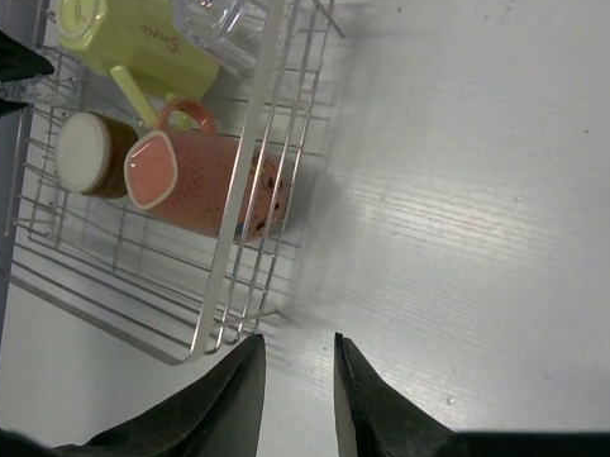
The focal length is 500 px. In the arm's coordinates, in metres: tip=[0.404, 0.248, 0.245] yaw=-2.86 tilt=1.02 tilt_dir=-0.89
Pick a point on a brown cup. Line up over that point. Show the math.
Brown cup: at (96, 152)
Spot straight below the gripper: (489, 322)
Error right in the picture ≈ -0.268 m
Error up in the picture ≈ 0.131 m
Picture right, in the arm's axes = (cos(yaw), sin(yaw)) = (cos(-2.86), sin(-2.86)) = (-0.961, -0.278)
Picture up, in the arm's axes = (-sin(yaw), cos(yaw)) = (0.278, -0.961)
Move = error right × picture right + error up × picture up = -0.268 × (-0.961, -0.278) + 0.131 × (0.278, -0.961) = (0.294, -0.051) m
Target = tip + move = (0.404, 0.248) + (0.294, -0.051) = (0.698, 0.197) m
Length of the move = √(0.294² + (-0.051)²) = 0.298 m
Lined up already (within 0.02 m)? 0.298 ≥ 0.02, so no
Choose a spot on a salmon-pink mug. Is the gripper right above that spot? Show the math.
Salmon-pink mug: at (204, 187)
Spot straight below the gripper: (489, 322)
Error right in the picture ≈ -0.158 m
Error up in the picture ≈ 0.090 m
Picture right, in the arm's axes = (cos(yaw), sin(yaw)) = (cos(-2.86), sin(-2.86)) = (-0.961, -0.278)
Picture up, in the arm's axes = (-sin(yaw), cos(yaw)) = (0.278, -0.961)
Move = error right × picture right + error up × picture up = -0.158 × (-0.961, -0.278) + 0.090 × (0.278, -0.961) = (0.177, -0.043) m
Target = tip + move = (0.404, 0.248) + (0.177, -0.043) = (0.581, 0.205) m
Length of the move = √(0.177² + (-0.043)²) = 0.182 m
Lined up (within 0.02 m)? 0.182 ≥ 0.02, so no
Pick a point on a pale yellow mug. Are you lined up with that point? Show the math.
Pale yellow mug: at (134, 42)
Spot straight below the gripper: (489, 322)
Error right in the picture ≈ -0.224 m
Error up in the picture ≈ 0.207 m
Picture right, in the arm's axes = (cos(yaw), sin(yaw)) = (cos(-2.86), sin(-2.86)) = (-0.961, -0.278)
Picture up, in the arm's axes = (-sin(yaw), cos(yaw)) = (0.278, -0.961)
Move = error right × picture right + error up × picture up = -0.224 × (-0.961, -0.278) + 0.207 × (0.278, -0.961) = (0.273, -0.137) m
Target = tip + move = (0.404, 0.248) + (0.273, -0.137) = (0.677, 0.111) m
Length of the move = √(0.273² + (-0.137)²) = 0.305 m
Lined up (within 0.02 m)? 0.305 ≥ 0.02, so no
